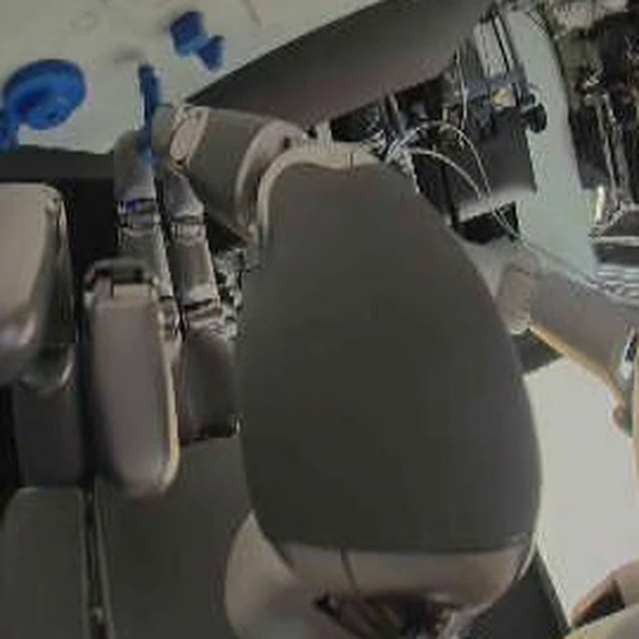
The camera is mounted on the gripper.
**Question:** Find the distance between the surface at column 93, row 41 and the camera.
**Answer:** About 13.2 cm from the camera.

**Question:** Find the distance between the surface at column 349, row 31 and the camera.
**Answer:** About 27.8 cm from the camera.

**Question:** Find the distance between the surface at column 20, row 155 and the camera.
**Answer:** About 21.2 cm from the camera.

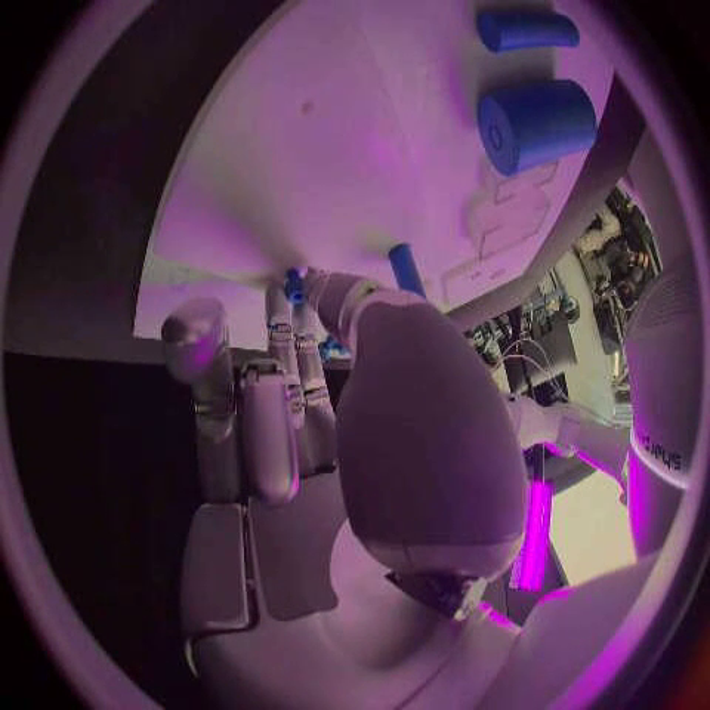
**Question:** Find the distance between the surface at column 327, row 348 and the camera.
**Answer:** About 27.6 cm from the camera.

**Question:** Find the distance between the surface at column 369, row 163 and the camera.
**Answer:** About 7.8 cm from the camera.

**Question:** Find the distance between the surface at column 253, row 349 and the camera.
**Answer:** About 23.1 cm from the camera.

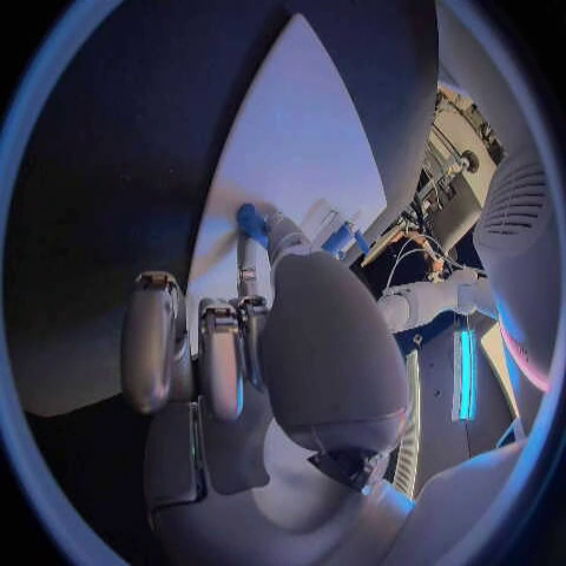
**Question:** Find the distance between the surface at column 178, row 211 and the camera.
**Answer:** About 7.9 cm from the camera.

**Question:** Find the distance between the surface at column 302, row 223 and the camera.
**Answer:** About 16.3 cm from the camera.

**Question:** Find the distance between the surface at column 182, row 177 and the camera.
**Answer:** About 6.7 cm from the camera.

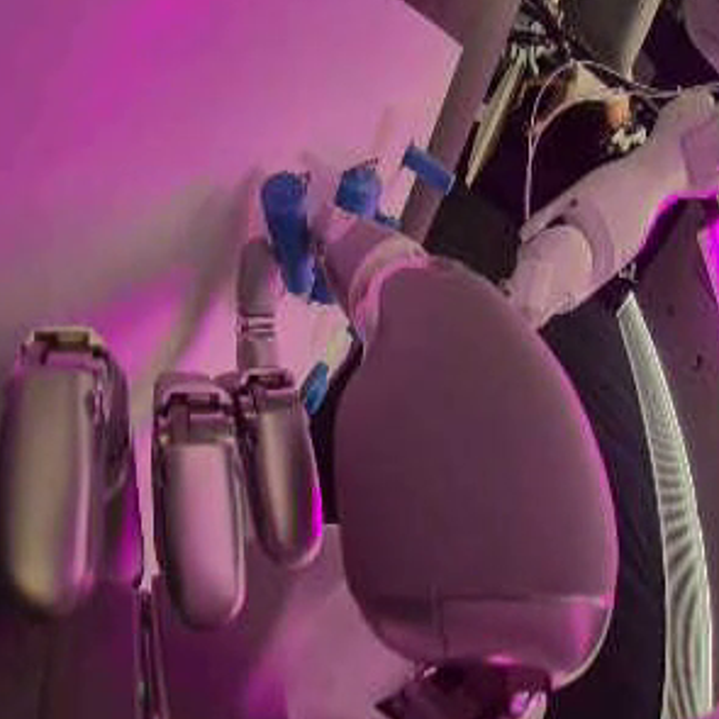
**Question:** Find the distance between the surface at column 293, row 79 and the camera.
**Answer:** About 10.2 cm from the camera.

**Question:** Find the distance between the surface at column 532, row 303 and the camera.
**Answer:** About 36.8 cm from the camera.

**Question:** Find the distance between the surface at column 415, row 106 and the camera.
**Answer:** About 22.4 cm from the camera.

